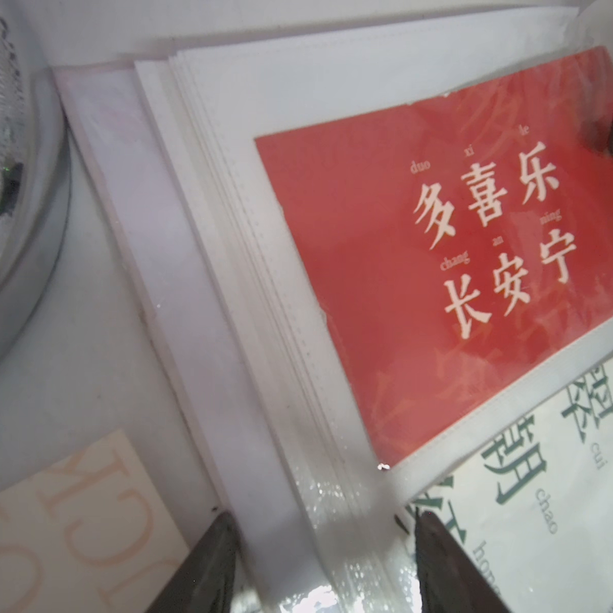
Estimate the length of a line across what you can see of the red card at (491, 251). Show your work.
Physical span ≈ 10.5 cm
Endpoints: (432, 98), (535, 366)
Apparent span = √((535 − 432)² + (366 − 98)²) = 287 px
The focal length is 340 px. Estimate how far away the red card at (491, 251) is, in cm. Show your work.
Depth = focal length × physical span / apparent span = 340 × 10.5 / 287 = 12.4 cm
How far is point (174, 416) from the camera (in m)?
0.101
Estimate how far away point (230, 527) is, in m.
0.088
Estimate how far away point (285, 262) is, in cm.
10.6
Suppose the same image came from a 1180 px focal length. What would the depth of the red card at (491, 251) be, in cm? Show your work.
Depth = focal length × physical span / apparent span = 1180 × 10.5 / 287 = 43.2 cm
